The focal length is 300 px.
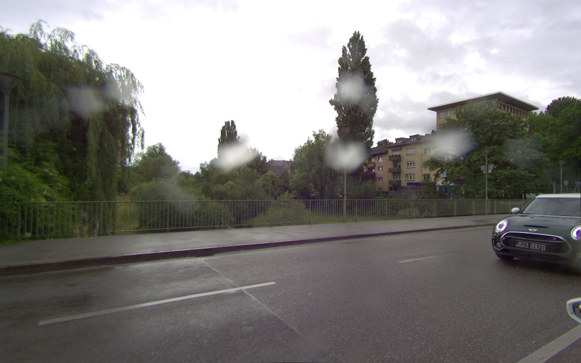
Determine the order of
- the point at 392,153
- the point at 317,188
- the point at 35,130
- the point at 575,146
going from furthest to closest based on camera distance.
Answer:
the point at 392,153 > the point at 317,188 > the point at 575,146 > the point at 35,130

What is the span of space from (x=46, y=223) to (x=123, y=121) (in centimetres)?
711

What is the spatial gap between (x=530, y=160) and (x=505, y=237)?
41.8 meters

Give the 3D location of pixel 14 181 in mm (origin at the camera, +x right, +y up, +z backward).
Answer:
(-7614, 70, -8143)

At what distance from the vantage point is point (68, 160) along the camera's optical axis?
489 inches

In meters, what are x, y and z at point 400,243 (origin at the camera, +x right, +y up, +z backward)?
(3.11, -1.64, -8.56)

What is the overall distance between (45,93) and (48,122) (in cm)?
175

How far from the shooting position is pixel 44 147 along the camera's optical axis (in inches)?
429

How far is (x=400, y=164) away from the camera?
7171cm

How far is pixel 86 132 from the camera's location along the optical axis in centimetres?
1173

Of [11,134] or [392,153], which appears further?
[392,153]

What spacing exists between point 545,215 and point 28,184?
41.9ft

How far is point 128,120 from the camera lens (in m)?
14.5

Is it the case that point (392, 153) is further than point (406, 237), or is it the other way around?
point (392, 153)

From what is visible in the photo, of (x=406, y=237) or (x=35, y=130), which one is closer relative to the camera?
(x=406, y=237)

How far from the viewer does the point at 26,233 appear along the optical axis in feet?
26.9

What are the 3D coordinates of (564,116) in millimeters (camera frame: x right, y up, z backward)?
(39061, 9208, -42764)

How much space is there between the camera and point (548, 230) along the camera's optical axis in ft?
19.3

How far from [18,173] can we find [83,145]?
5.39 m

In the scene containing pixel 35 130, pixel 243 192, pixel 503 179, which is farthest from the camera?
pixel 243 192

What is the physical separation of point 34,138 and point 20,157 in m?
0.83

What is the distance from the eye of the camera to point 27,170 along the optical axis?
10328mm

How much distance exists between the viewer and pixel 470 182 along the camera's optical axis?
125 ft
